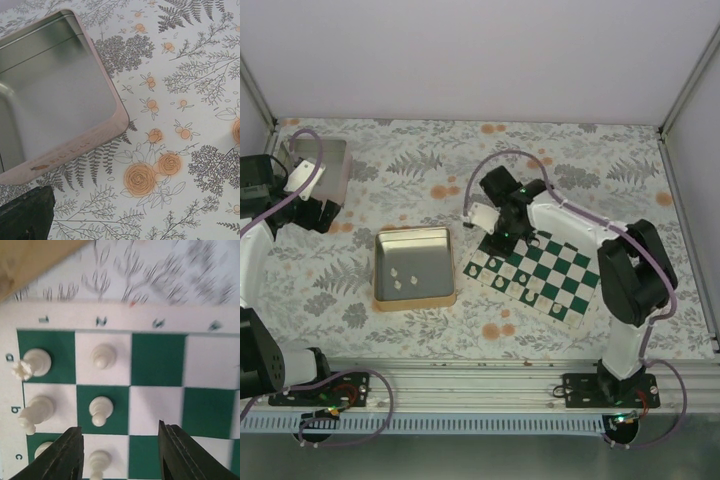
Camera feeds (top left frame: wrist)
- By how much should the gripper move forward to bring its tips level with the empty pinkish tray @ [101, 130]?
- 14.7 cm
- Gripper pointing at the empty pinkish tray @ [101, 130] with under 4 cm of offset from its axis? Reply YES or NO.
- NO
